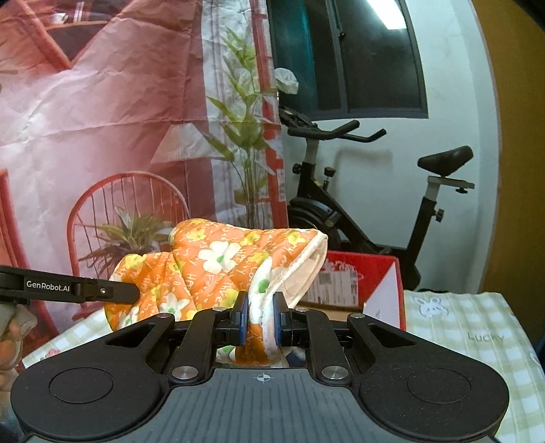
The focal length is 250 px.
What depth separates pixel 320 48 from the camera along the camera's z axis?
1322mm

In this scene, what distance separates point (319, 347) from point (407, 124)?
1.332 meters

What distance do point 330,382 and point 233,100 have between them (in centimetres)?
98.4

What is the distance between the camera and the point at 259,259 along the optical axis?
0.170 m

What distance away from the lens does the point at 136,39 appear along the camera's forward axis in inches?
20.71

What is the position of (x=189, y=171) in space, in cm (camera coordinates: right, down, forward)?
(-23.1, -21.7, 78.9)

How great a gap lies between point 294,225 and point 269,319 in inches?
46.26

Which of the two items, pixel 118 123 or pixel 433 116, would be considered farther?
pixel 433 116

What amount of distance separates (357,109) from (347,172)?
0.406 metres

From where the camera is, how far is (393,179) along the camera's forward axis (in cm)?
115.3

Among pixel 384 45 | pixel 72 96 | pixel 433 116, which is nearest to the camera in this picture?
pixel 72 96

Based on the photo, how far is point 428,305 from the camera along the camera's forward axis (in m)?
0.456

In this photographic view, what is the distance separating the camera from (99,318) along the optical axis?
19.37 inches

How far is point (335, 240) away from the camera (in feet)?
3.868

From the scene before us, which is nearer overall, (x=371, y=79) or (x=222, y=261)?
(x=222, y=261)

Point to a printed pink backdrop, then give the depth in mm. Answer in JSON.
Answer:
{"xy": [103, 137], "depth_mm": 554}

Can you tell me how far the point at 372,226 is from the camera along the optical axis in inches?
50.83

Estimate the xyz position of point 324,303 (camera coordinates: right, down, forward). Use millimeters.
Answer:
(130, 131, 491)
